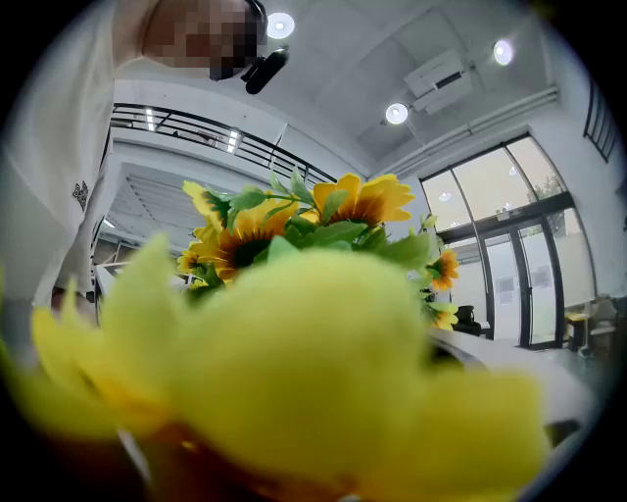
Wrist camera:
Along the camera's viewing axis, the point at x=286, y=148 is 2.389 metres out.
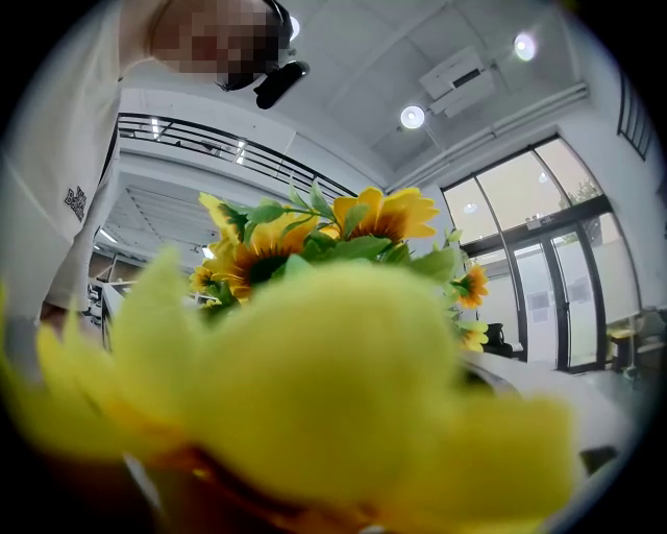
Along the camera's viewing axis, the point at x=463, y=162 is 2.438 metres out.
